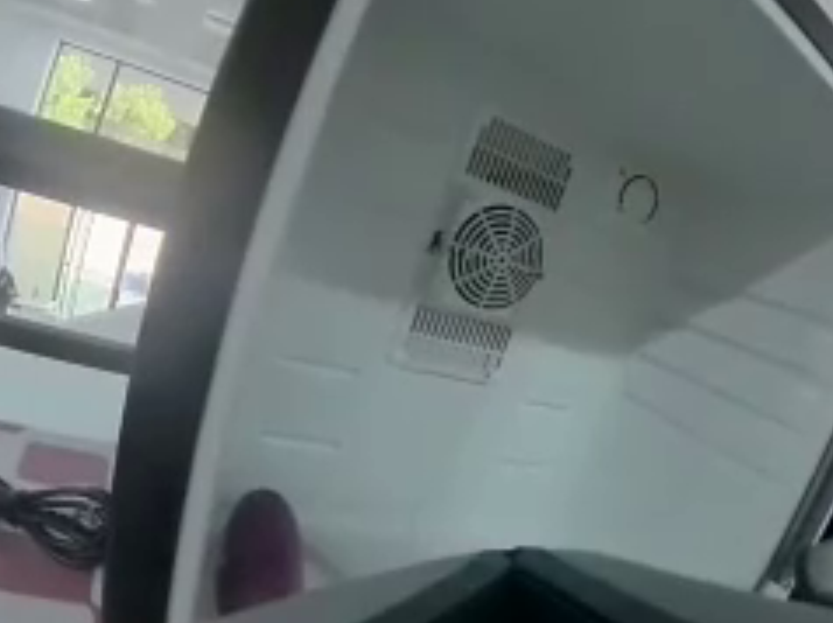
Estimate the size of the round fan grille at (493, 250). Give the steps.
Physical span ≈ 8.2 cm
Opposite edges: (493, 208), (493, 309)
Apparent span = 309 − 208 = 101 px
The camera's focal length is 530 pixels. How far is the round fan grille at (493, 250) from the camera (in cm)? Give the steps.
Distance from the camera = focal length × physical span / apparent span = 530 × 8.2 / 101 = 43.0 cm
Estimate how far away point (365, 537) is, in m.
0.41
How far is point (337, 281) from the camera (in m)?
0.36
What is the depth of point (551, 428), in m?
0.50
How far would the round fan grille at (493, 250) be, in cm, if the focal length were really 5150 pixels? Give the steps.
Distance from the camera = focal length × physical span / apparent span = 5150 × 8.2 / 101 = 418.1 cm
